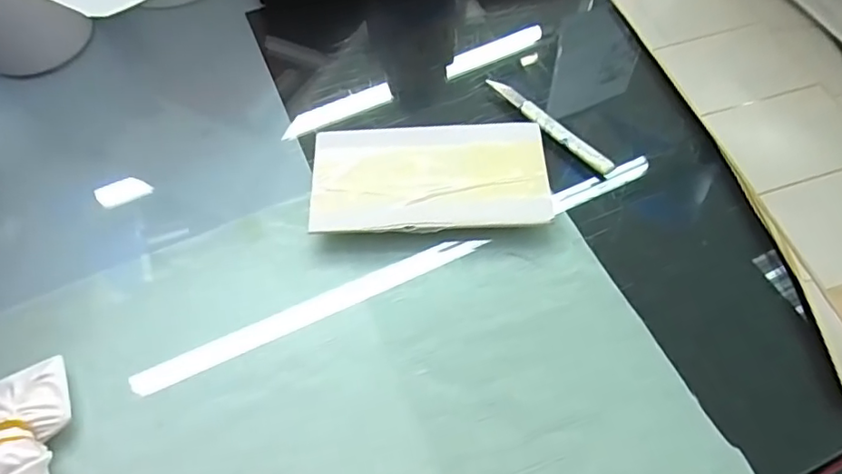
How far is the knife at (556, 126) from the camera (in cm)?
39.4
